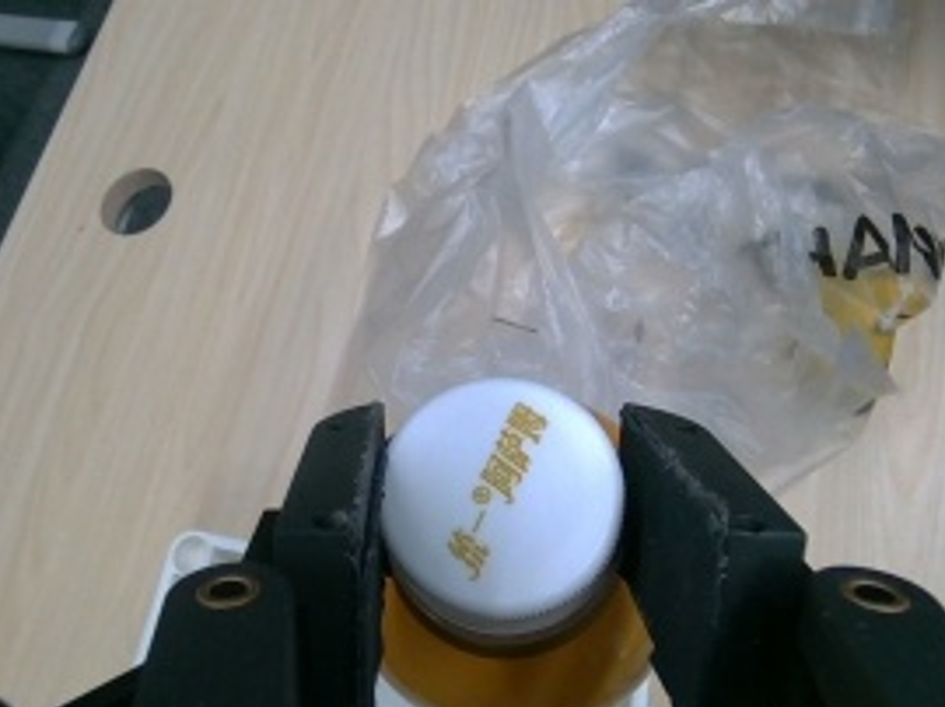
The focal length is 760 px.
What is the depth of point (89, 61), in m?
0.531
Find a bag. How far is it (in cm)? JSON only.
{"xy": [663, 243], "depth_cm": 33.6}
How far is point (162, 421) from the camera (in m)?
0.425
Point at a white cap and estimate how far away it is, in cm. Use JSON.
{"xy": [502, 509], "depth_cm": 8.9}
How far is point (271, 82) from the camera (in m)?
0.492
